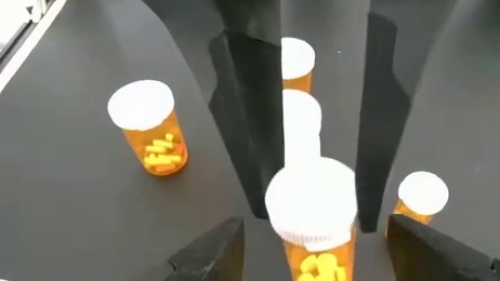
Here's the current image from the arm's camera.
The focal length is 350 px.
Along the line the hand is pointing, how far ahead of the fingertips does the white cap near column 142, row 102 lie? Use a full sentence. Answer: To be level with the white cap near column 142, row 102, the gripper must still advance 15.6 centimetres.
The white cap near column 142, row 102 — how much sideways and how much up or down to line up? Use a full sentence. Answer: Along its own axes, the gripper should go toward the white cap near column 142, row 102 by 11.1 centimetres to the left and 1.2 centimetres up.
